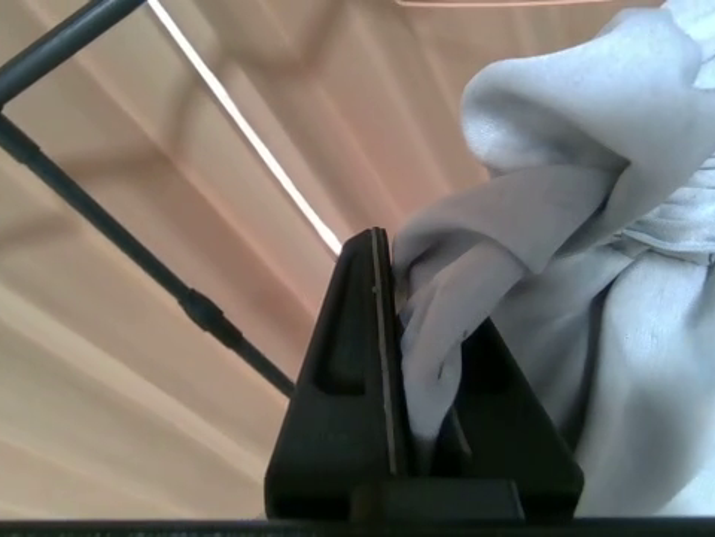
**The surface at <393, 70> or the surface at <435, 169>, farther from camera?**
the surface at <435, 169>

**Distance from camera to the surface at <240, 403> minus distance to the surface at <69, 217>: what is it, in millimeters? A rough figure will do.**
284 mm

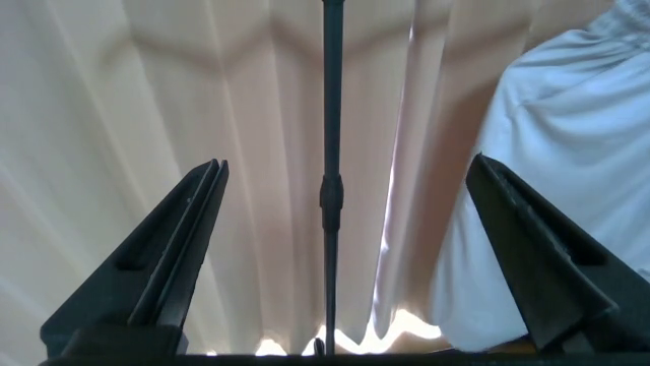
**The surface at <226, 252> or the surface at <246, 296>, farther from camera?**
the surface at <246, 296>

**Distance from camera to the surface at <222, 310> minus distance to the surface at <35, 252>: what is it, in millimeters? A rough figure will do.**
177 mm

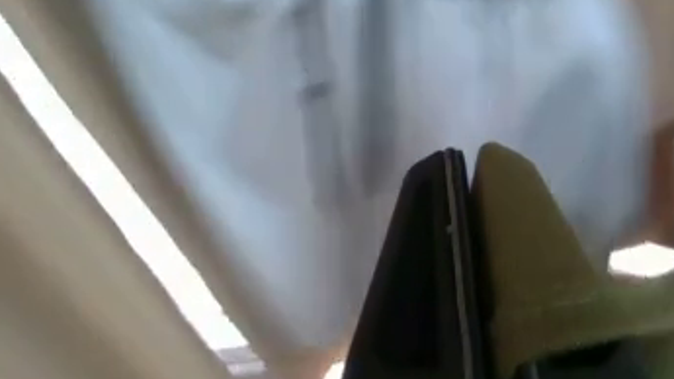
**The surface at <77, 73> or the surface at <38, 282>, farther from camera?**
the surface at <38, 282>

**Distance from camera to the surface at <221, 372> minus distance to the surface at <24, 174>: what is it, in millimeters? A rough figure will do.**
274 mm

